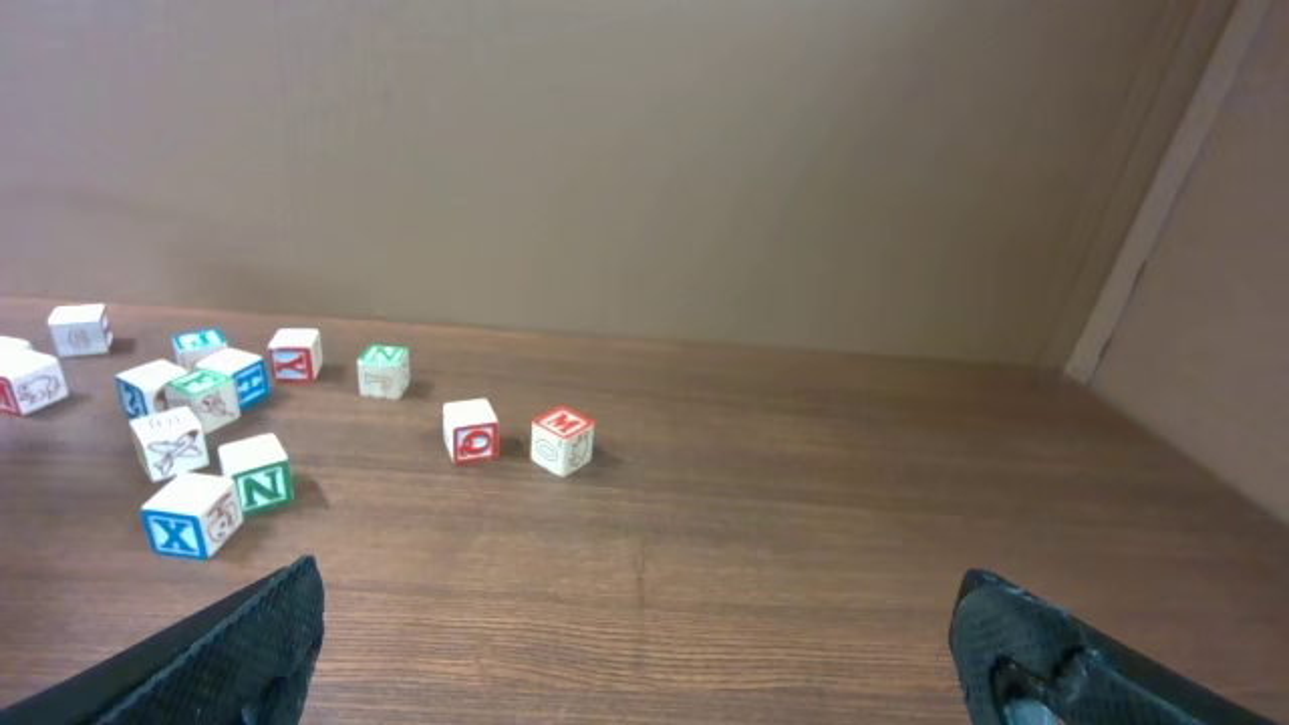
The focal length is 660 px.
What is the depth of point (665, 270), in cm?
61.6
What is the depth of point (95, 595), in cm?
30.3
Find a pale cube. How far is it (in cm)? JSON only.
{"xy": [190, 512], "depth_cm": 31.7}
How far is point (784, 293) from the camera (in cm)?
63.6
